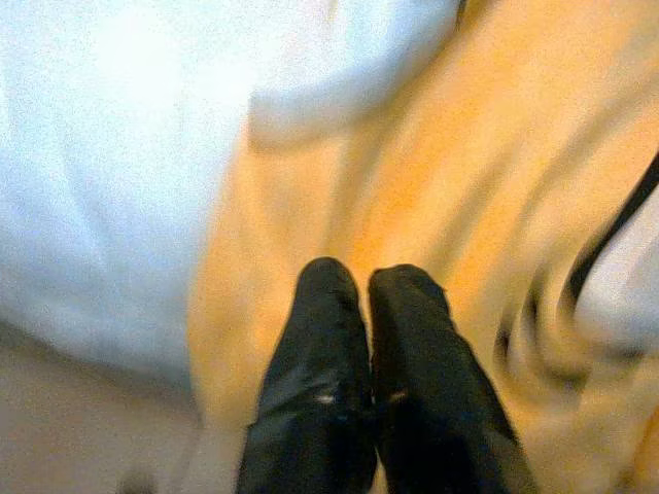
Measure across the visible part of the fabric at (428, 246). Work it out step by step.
Real size ≈ 15.9 cm
Edges: (207, 246), (591, 246)
Size in the image = 591 - 207 = 384 px
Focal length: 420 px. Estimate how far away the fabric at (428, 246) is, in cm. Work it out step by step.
Depth = focal length × real size / size in the image = 420 × 15.9 / 384 = 17.4 cm
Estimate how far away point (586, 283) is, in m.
0.150
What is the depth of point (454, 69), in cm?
19.1
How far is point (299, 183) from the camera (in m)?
0.188
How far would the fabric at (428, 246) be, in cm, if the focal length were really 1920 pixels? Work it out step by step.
Depth = focal length × real size / size in the image = 1920 × 15.9 / 384 = 79.5 cm
